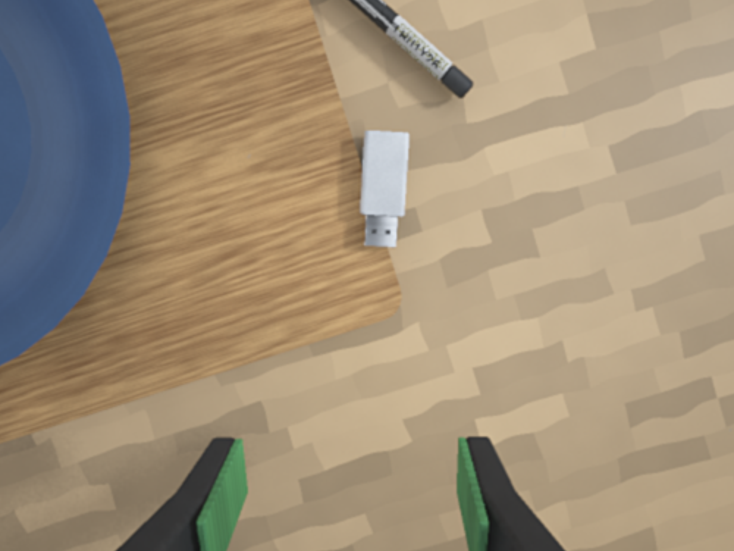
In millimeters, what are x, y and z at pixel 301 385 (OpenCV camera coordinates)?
(-27, 45, 193)

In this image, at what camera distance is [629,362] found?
0.639ft

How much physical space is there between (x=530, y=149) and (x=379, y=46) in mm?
71

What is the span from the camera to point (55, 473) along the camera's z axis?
197 millimetres

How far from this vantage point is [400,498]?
0.20m

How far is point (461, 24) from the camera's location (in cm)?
17.2

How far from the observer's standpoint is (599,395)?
7.75 inches

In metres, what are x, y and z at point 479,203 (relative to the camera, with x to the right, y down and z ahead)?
(0.045, -0.029, 0.183)

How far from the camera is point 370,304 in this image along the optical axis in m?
0.19

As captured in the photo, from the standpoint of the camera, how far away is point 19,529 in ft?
0.66

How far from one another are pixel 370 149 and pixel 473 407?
11.5 centimetres

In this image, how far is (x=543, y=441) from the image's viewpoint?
20.0cm

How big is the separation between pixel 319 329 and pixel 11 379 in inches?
4.90
